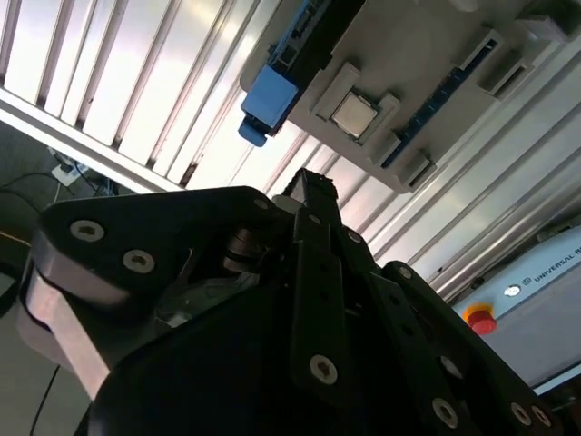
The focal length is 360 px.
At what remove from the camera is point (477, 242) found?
1.390 feet

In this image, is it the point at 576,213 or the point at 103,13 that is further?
the point at 576,213

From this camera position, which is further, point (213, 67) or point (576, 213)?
point (576, 213)

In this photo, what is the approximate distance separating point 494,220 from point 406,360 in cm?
39.3

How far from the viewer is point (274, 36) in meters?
0.32

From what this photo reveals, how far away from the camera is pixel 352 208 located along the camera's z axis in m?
0.41

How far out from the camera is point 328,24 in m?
0.18

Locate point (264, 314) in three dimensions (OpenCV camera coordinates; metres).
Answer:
(-0.005, 0.021, 0.079)

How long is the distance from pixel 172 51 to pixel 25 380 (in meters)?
1.60

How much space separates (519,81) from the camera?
30.0 centimetres

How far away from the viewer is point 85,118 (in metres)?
0.37

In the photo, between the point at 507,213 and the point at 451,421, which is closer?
the point at 451,421

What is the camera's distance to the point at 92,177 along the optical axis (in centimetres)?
130.8

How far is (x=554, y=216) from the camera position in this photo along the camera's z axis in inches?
15.76

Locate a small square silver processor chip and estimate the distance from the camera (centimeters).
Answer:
[352, 113], 33.6 centimeters

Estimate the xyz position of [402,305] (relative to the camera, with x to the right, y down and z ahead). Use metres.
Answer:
(0.030, 0.023, 0.093)

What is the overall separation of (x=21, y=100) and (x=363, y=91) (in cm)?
33.9

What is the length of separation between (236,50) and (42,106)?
0.21 m
